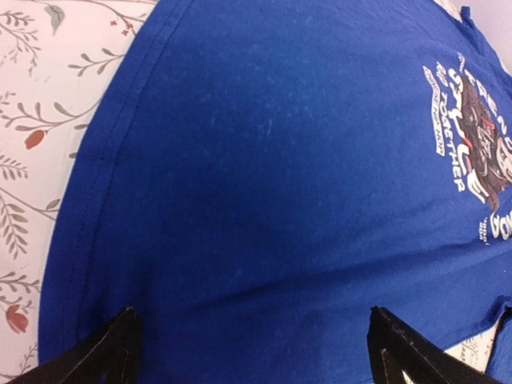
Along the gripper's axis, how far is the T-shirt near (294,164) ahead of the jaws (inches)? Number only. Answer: 2.5
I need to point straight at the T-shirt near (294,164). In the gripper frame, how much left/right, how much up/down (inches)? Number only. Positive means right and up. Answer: [0.8, 1.6]
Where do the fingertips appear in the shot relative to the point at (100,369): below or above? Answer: above
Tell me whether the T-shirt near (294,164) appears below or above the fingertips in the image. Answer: above
